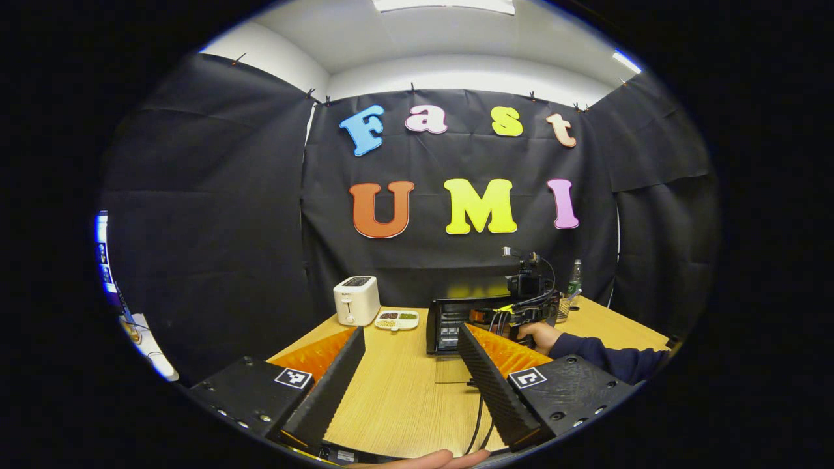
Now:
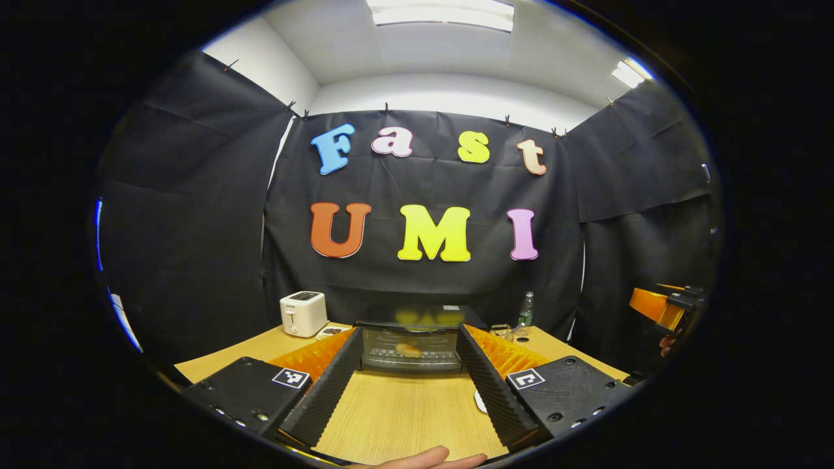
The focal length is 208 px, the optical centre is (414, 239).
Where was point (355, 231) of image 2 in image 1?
[400, 209]
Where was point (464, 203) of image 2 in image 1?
[505, 175]
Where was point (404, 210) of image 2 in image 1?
[447, 184]
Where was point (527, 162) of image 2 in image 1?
[558, 135]
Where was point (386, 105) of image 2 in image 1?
[411, 85]
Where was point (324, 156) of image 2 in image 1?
[356, 138]
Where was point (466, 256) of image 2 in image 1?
[513, 227]
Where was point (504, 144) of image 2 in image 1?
[534, 119]
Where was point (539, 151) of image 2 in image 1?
[567, 124]
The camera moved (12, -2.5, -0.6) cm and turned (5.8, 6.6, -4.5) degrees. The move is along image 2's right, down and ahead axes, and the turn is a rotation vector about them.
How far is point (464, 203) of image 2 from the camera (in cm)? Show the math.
In image 1: (505, 175)
Lens distortion: too large to triangulate
Depth by eye ≈ 100.8 cm
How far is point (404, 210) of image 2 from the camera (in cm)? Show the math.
In image 1: (447, 184)
Lens distortion: too large to triangulate
Depth by eye ≈ 99.3 cm
